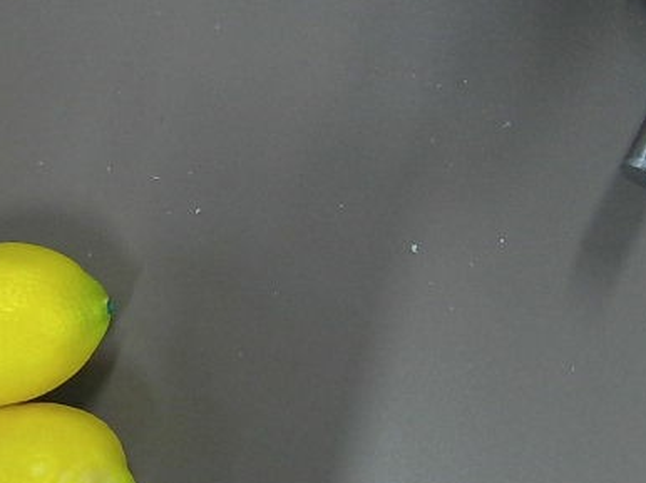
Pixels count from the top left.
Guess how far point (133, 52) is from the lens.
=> 13.9 inches
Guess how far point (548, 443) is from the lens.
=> 12.9 inches
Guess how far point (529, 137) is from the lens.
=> 13.0 inches
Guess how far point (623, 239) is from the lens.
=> 12.8 inches
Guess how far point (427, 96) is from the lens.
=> 13.2 inches
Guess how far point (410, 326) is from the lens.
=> 13.2 inches
